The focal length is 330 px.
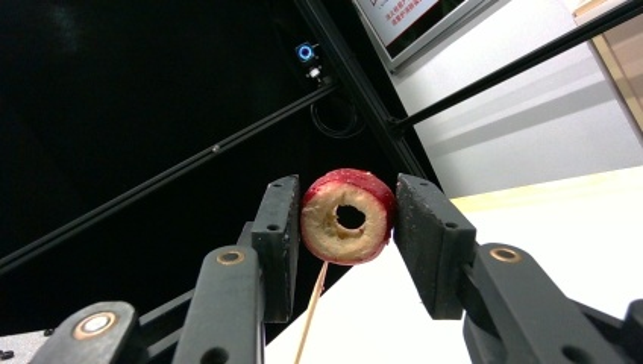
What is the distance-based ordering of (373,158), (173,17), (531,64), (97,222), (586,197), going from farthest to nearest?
(373,158), (173,17), (97,222), (531,64), (586,197)

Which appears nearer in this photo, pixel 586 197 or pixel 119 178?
pixel 586 197

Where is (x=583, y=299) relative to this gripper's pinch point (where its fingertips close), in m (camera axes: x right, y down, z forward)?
(0.186, 0.081, 0.131)

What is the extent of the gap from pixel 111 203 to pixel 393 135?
111.7cm

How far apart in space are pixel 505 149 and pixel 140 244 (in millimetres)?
1553

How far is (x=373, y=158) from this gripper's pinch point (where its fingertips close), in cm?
149.5

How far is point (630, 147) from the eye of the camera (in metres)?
1.139

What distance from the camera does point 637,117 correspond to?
1071mm

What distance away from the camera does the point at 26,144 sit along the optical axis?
41.50 inches

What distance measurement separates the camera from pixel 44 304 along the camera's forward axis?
3.341ft

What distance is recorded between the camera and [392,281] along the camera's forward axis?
441mm

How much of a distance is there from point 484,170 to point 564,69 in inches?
22.15

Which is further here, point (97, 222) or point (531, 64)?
point (97, 222)

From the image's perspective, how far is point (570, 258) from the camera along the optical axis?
0.287 m

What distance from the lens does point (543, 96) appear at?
1277mm

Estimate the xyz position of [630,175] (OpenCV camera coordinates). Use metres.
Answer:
(0.348, -0.007, 0.369)

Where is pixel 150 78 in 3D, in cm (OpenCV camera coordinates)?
(-64.0, -38.9, 123.4)

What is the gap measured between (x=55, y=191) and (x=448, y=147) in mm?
1685

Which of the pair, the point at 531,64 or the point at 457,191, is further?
the point at 457,191

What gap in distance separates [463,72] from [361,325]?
4.541ft

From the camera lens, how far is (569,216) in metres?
0.341

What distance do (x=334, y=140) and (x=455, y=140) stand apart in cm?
64.4

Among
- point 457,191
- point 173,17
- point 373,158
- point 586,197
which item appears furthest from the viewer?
point 457,191

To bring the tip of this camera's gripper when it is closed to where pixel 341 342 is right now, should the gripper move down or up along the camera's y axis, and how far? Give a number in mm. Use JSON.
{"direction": "down", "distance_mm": 178}

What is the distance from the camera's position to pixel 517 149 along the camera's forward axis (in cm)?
144.3

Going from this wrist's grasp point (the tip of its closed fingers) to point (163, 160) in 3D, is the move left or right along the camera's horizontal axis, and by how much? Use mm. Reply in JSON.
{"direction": "left", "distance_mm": 593}

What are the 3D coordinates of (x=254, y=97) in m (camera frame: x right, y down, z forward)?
(-0.284, -0.355, 1.398)
